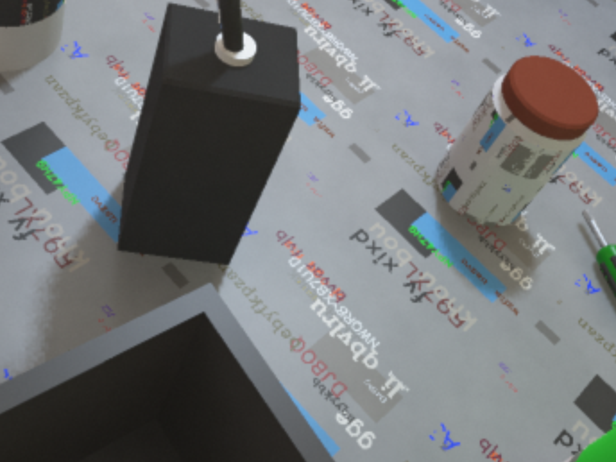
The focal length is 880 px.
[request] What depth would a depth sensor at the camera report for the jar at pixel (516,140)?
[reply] approximately 54.6 centimetres
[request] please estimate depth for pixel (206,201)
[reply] approximately 47.6 centimetres
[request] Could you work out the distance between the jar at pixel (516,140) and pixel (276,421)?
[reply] approximately 27.1 centimetres
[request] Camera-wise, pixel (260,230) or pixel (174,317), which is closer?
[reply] pixel (174,317)
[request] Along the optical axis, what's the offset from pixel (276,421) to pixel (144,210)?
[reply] approximately 12.4 centimetres
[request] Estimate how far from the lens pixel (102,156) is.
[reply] approximately 54.8 centimetres
